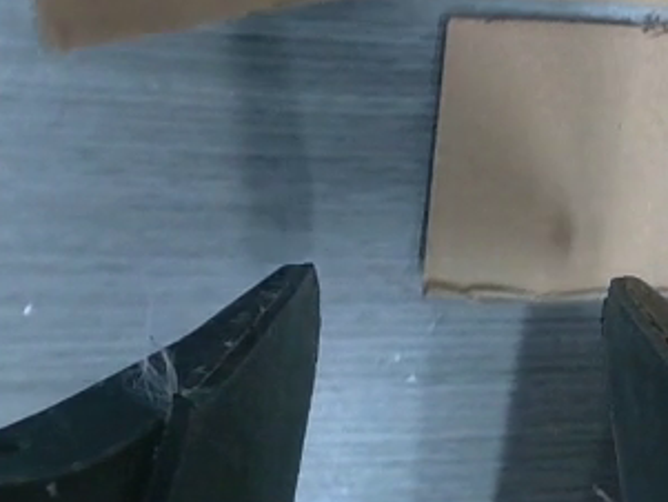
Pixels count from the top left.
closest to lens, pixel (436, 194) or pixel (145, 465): Pixel (145, 465)
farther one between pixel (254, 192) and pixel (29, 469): Pixel (254, 192)
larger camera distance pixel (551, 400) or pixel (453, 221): Pixel (551, 400)
